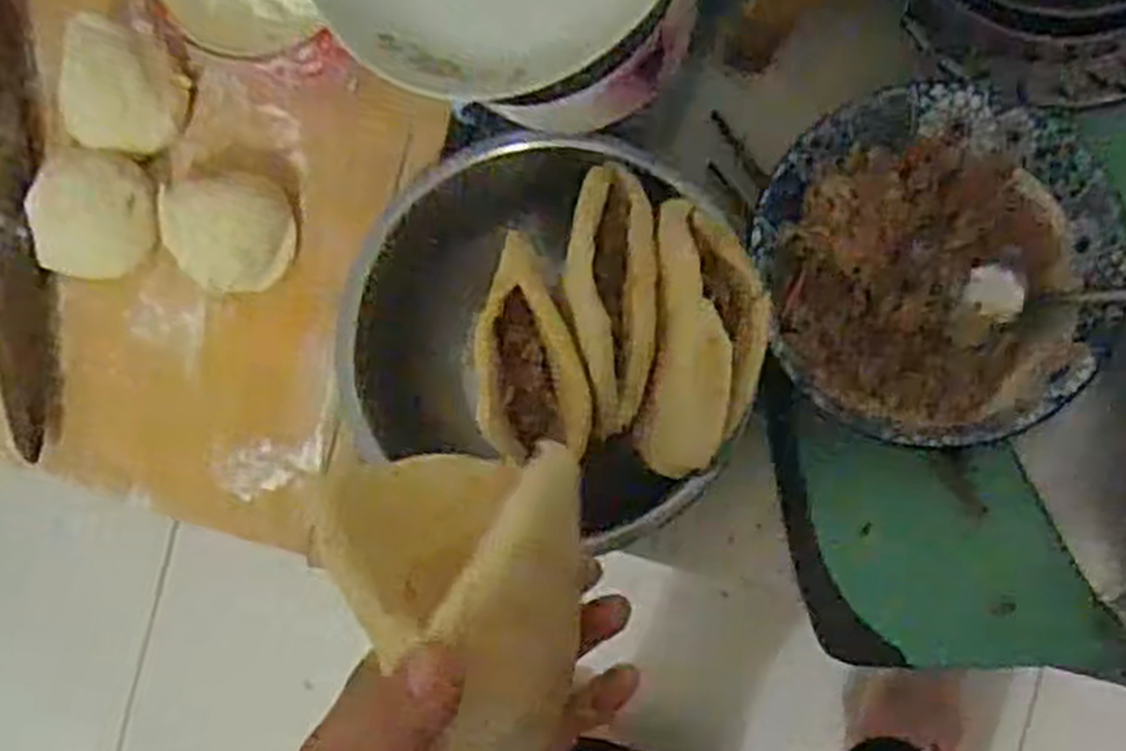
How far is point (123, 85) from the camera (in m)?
0.519
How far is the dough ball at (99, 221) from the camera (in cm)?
52.7
